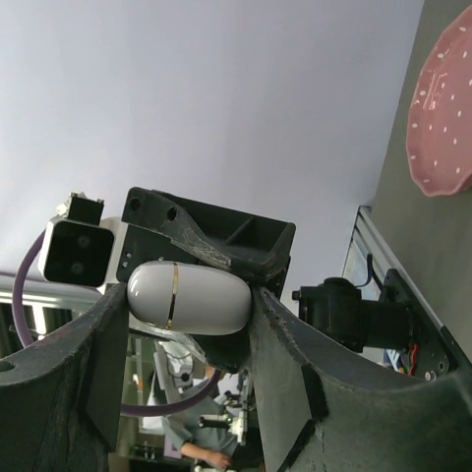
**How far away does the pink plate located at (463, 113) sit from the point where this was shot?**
About 41.5 cm

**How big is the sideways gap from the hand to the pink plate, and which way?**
29.0 cm to the right

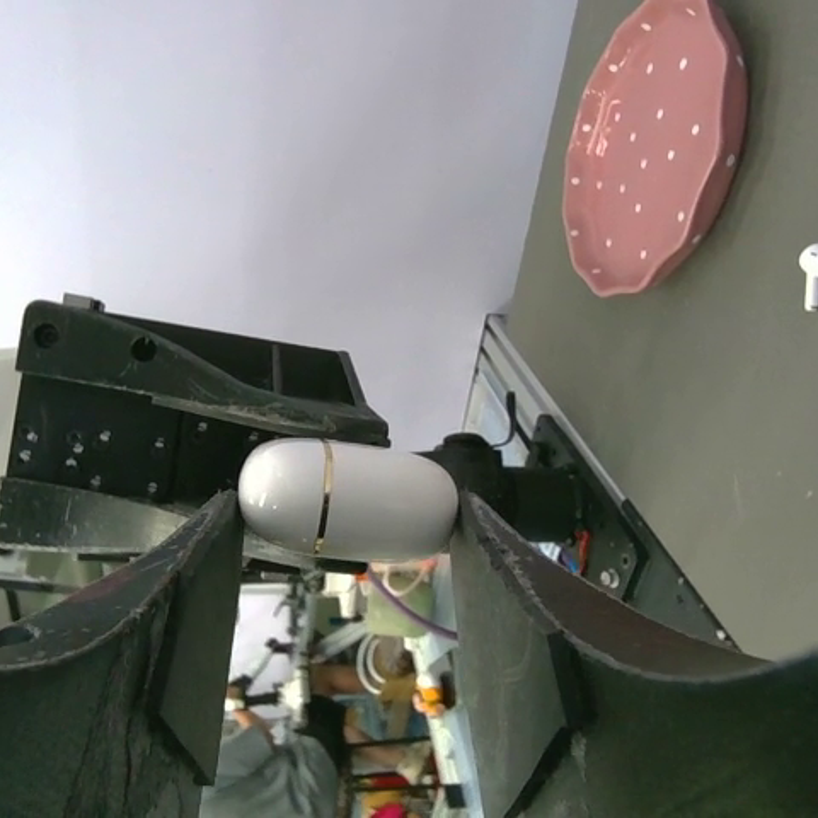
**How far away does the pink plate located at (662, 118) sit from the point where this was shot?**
About 44.3 cm

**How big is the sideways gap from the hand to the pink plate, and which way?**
20.2 cm to the right

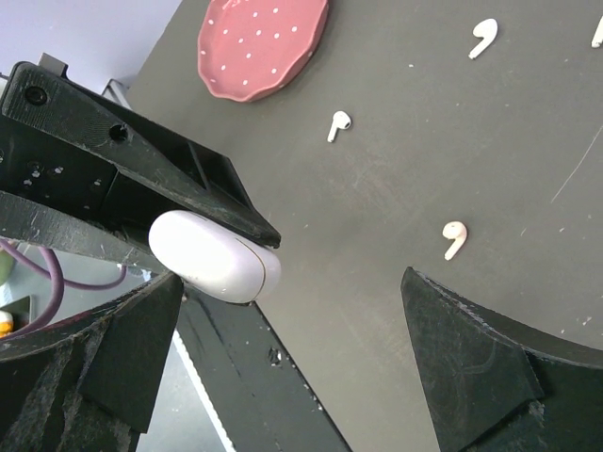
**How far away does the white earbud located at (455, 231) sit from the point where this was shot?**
About 29.7 cm

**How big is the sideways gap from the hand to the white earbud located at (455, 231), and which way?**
12.8 cm to the right

